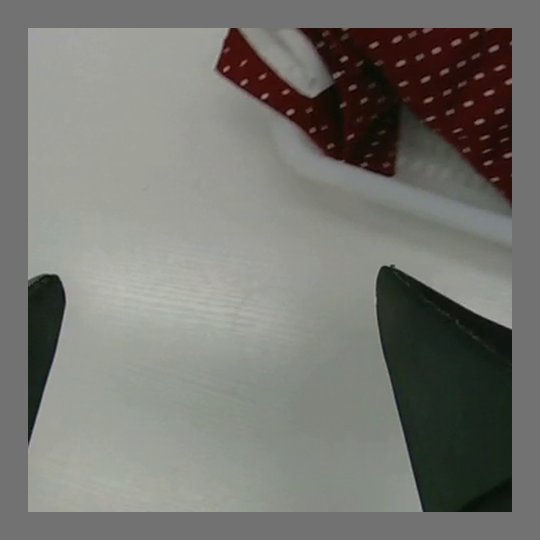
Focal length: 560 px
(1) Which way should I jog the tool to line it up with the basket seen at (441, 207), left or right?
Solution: Confirmed: right.
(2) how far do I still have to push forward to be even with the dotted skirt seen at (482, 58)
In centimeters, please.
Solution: 16.8 centimeters forward.
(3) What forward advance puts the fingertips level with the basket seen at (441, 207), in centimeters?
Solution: I'd say 9.6 centimeters.
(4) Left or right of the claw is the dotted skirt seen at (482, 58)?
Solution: That's right.
